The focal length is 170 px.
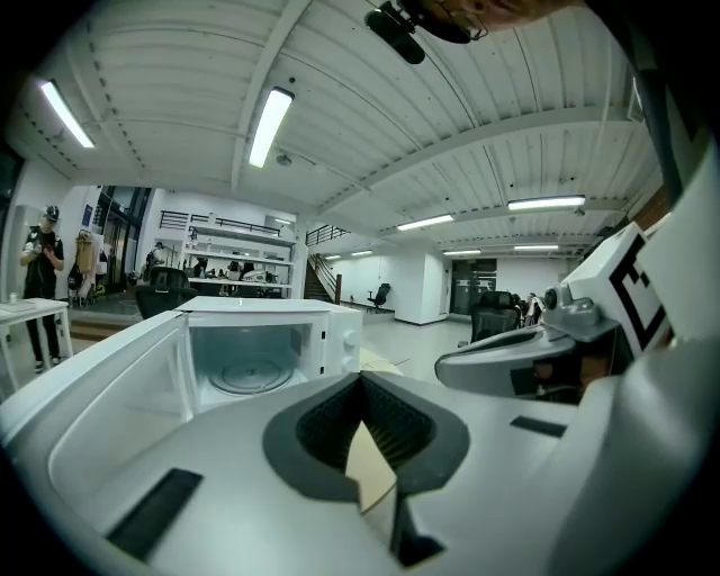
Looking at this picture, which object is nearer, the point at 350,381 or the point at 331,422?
the point at 331,422

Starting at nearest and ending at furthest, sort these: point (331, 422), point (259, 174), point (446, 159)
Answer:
point (331, 422) < point (446, 159) < point (259, 174)

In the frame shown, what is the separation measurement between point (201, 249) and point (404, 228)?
4057 millimetres

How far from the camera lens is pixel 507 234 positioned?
3.694m

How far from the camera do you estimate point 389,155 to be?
2022 mm

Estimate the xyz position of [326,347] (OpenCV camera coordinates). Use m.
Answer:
(-0.090, 0.162, 0.456)

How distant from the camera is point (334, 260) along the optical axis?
20.194 ft

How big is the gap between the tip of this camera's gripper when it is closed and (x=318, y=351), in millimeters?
380

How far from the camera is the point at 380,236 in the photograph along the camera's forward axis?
4976mm

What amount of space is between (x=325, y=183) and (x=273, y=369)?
3.237 metres

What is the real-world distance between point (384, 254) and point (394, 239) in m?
0.680

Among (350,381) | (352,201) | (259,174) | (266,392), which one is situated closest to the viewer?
(350,381)

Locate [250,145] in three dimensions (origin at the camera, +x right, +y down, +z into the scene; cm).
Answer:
(-144.4, -191.0, 162.7)

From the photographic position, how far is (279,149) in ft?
5.797

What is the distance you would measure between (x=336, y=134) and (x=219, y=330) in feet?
7.834

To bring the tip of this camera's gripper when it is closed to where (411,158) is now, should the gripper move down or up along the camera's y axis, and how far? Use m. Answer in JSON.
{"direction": "up", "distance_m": 1.844}

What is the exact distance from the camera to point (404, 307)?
213.17 inches

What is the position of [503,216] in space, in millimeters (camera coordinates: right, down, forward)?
(2916, -1468, 2677)

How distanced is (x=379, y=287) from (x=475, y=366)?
5.688m

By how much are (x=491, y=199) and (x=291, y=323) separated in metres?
3.889

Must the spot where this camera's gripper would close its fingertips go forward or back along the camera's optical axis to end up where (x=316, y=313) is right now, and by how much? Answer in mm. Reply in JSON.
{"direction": "forward", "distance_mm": 326}

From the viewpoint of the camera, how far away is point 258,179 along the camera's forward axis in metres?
2.528

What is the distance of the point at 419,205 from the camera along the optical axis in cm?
333.2

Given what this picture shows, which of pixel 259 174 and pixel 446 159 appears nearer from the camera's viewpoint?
pixel 446 159

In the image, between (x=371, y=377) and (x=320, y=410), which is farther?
(x=371, y=377)

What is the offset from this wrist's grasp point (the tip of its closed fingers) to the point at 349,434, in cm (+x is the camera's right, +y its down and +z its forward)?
(-1.4, 3.6, -2.5)

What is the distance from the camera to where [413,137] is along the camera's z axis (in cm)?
162.7
